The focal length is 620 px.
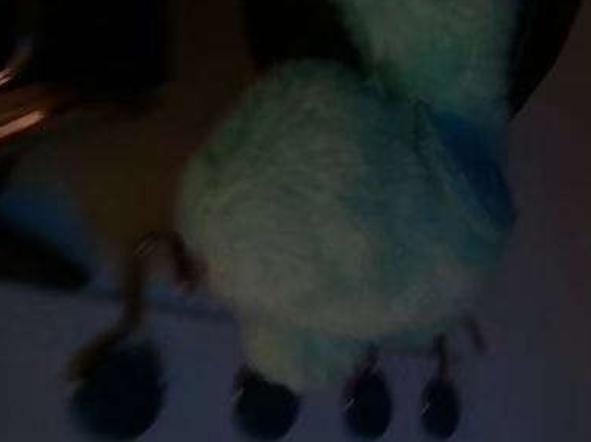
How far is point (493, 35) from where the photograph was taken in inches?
2.74

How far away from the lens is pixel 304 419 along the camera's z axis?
0.203 m

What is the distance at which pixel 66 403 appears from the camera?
0.149 metres

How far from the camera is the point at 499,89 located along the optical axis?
7.4 cm
